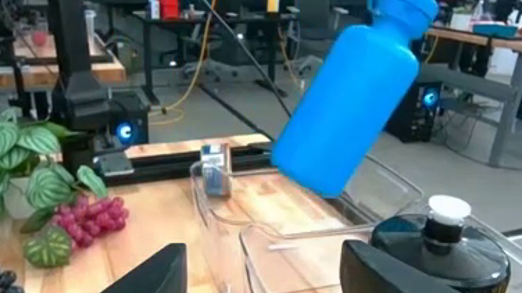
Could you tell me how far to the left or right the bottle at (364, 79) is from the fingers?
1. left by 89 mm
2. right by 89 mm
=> 2. right by 89 mm
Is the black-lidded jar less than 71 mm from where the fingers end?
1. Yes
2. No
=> 2. No
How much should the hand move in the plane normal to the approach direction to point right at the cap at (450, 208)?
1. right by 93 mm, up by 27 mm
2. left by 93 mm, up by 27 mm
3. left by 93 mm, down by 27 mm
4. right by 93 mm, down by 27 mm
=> 4. right by 93 mm, down by 27 mm
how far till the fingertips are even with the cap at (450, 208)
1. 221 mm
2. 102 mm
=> 2. 102 mm
